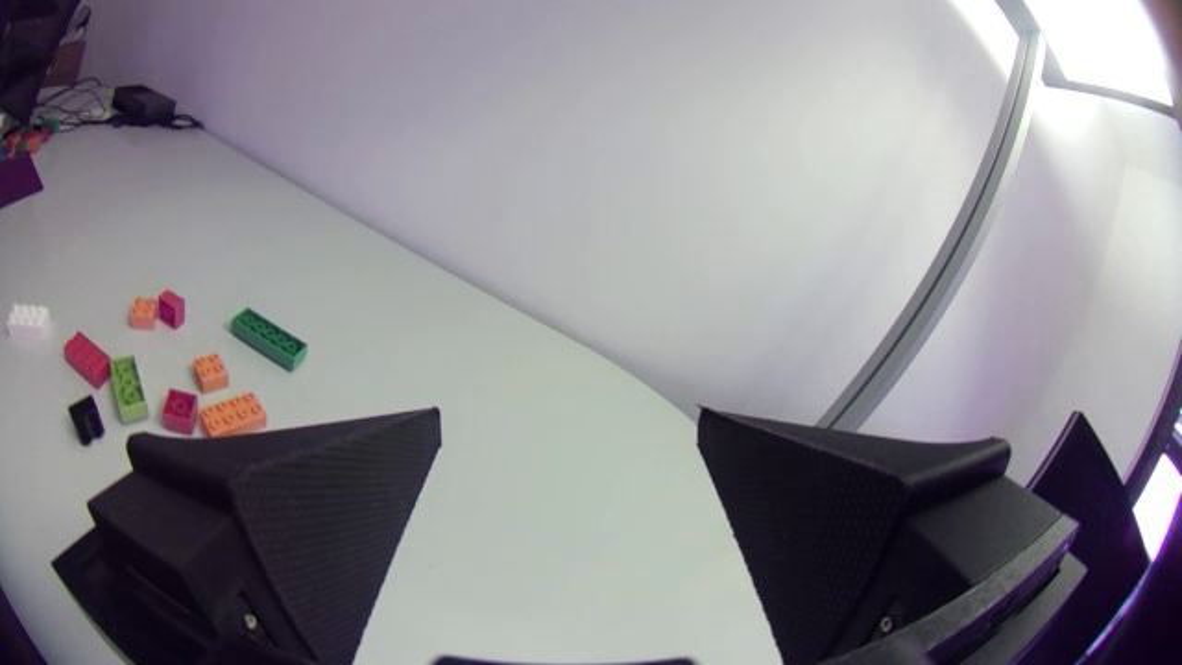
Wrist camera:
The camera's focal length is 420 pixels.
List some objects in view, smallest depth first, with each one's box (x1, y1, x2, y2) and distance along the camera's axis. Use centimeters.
- orange toy brick: [199, 393, 266, 438]; 27.7 cm
- lime green toy brick: [231, 308, 307, 371]; 36.0 cm

